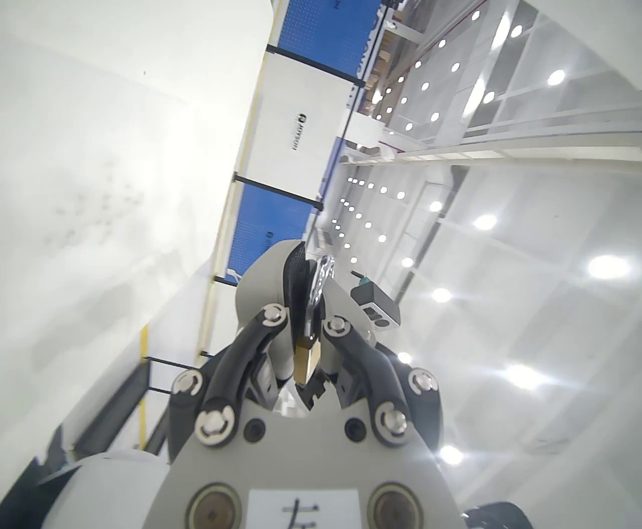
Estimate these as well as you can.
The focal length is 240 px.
How far is pixel (464,441) from where the picture was taken in m? about 3.37 m
Pixel (281,190) and pixel (417,82): which of them is farther from the lens? pixel (417,82)
Estimate the distance between the camera and pixel (375,160). (in m) about 6.08 m
Work out how far pixel (360,236) is from the camera's viewpoint. (in m) about 6.85 m
What's the straight distance from pixel (375,160) over to pixel (538,55) in m? about 3.56 m
How far off is pixel (472,320) from whoever took this picture in m? about 3.60 m
